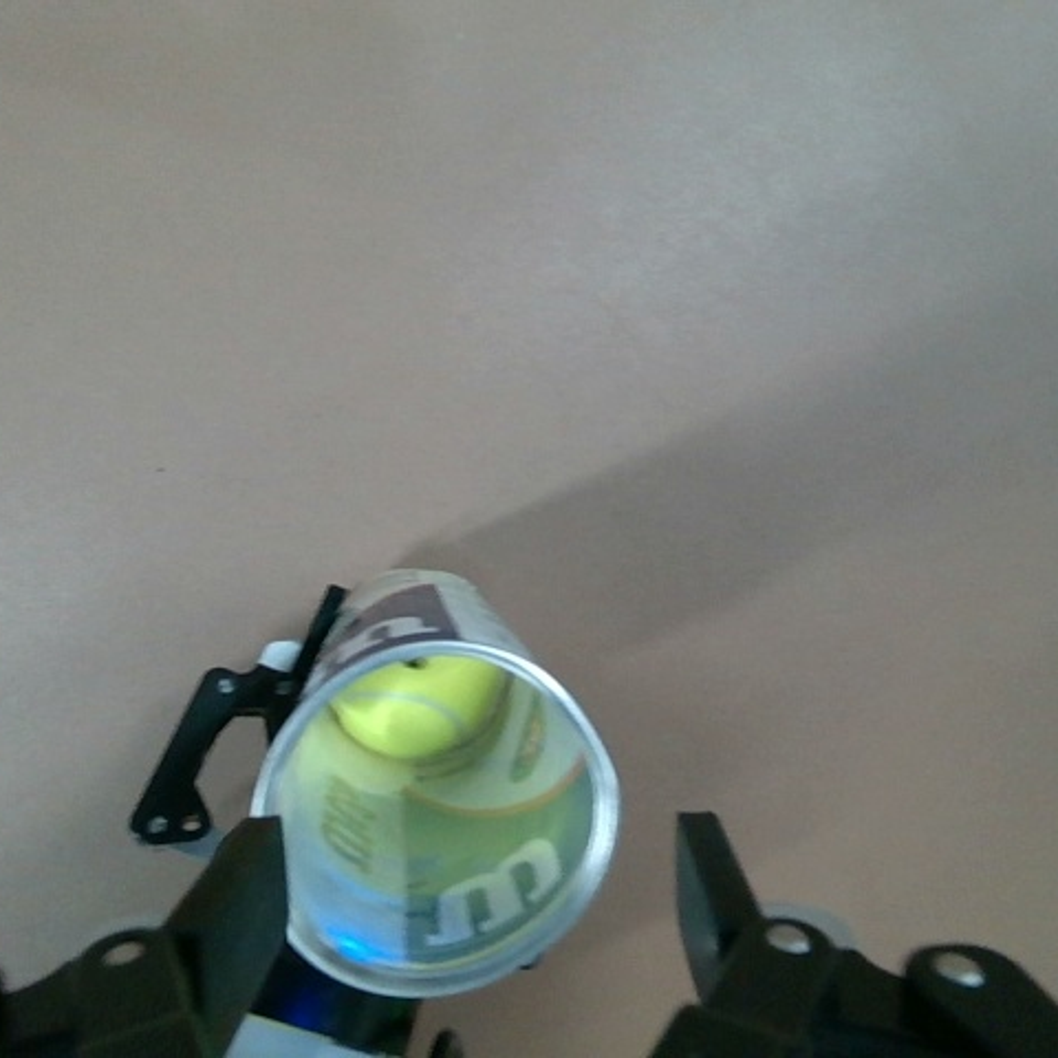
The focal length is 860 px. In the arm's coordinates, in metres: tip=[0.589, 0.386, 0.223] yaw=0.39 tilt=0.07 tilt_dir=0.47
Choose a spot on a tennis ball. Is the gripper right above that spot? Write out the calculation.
Tennis ball: at (417, 706)
Going straight down, the gripper lands at: (472, 611)
Offset right in the image ≈ -0.021 m
Offset up in the image ≈ -0.019 m
Image right, in the arm's axes = (cos(yaw), sin(yaw)) = (cos(0.39), sin(0.39)) = (0.925, 0.380)
Image up, in the arm's axes = (-sin(yaw), cos(yaw)) = (-0.380, 0.925)
Move = offset right * image right + offset up * image up = -0.021 * (0.925, 0.380) + (-0.019) * (-0.380, 0.925) = (-0.012, -0.026) m
New position = tip + move = (0.589, 0.386) + (-0.012, -0.026) = (0.577, 0.360) m
Distance to move = sqrt((-0.012)^2 + (-0.026)^2) = 0.029 m
Lined up (within 0.02 m)? 0.029 >= 0.02, so no
